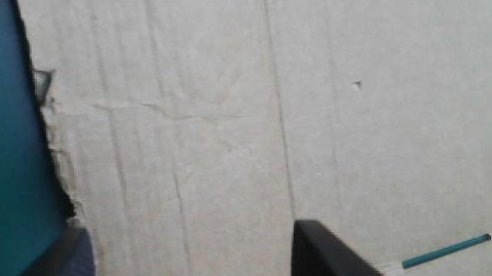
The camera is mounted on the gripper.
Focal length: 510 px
Q1. Are the gripper and the box at x=273, y=61 aligned to within 30 mm? Reply YES or NO.
A1. NO.

Q2. Robot self-check: advance 70 mm in gripper direction; still short of the box at x=273, y=61? Reply YES or NO.
A2. YES.

